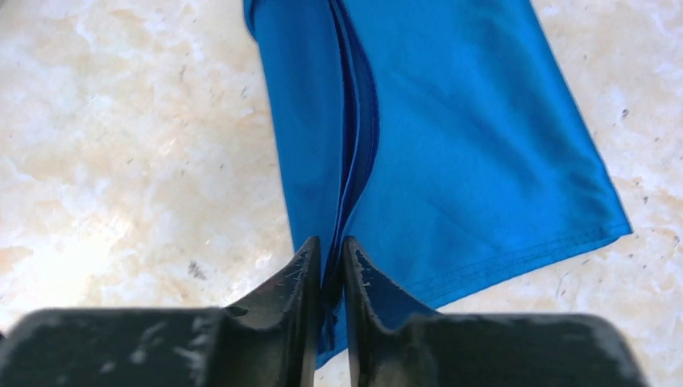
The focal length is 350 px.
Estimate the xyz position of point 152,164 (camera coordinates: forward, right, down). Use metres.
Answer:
(0.198, -0.108, -0.018)

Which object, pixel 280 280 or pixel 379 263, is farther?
pixel 379 263

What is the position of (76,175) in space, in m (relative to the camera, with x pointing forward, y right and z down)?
(0.194, -0.149, -0.012)

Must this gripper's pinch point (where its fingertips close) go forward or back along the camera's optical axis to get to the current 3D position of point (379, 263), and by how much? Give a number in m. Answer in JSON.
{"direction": "forward", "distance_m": 0.045}

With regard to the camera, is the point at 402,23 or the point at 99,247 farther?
the point at 402,23

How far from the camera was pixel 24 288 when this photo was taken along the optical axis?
183mm

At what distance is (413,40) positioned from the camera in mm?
215

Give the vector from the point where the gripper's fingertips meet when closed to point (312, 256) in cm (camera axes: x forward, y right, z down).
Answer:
(-3.0, -0.6, 0.0)

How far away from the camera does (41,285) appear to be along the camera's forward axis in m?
0.184

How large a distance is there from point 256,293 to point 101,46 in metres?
0.205

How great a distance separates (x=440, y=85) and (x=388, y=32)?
4.6 centimetres

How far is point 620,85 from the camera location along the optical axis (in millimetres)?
225

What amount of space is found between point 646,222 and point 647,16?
0.465 ft

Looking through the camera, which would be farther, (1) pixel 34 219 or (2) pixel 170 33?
(2) pixel 170 33

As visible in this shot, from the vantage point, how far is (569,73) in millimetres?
224

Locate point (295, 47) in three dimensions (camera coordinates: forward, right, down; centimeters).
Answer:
(20.5, -2.7, -8.7)

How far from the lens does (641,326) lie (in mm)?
202

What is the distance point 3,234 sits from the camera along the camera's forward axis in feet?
0.612

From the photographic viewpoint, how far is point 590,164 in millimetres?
201

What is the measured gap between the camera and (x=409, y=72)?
212 millimetres

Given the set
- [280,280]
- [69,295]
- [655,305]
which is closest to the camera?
[280,280]

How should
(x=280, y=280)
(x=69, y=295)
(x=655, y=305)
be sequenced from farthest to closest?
1. (x=655, y=305)
2. (x=69, y=295)
3. (x=280, y=280)

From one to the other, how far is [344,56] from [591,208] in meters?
0.170

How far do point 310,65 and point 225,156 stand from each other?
73mm

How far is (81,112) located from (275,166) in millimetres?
116

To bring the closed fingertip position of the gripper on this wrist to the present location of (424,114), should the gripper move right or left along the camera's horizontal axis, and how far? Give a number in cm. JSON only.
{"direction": "right", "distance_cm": 5.3}

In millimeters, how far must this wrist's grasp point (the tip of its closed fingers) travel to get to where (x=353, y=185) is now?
57
